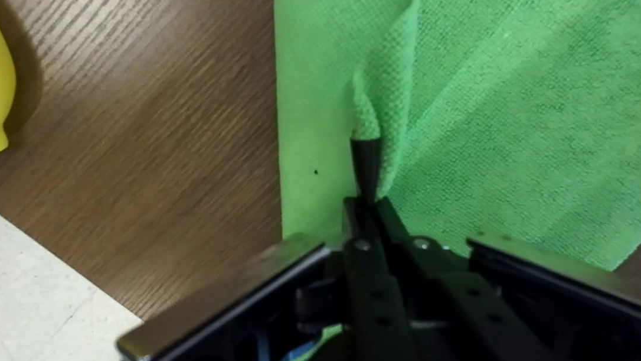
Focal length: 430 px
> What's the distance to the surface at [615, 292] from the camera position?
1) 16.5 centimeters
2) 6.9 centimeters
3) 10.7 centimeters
3)
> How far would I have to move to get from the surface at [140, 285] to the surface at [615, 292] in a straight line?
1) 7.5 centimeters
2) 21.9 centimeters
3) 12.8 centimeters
2)
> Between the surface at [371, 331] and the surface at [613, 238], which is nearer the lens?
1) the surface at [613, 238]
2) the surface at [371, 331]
2)
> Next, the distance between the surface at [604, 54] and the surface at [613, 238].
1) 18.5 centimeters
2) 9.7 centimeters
2)
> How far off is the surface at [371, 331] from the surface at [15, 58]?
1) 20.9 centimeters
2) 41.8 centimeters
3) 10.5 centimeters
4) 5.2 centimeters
1)
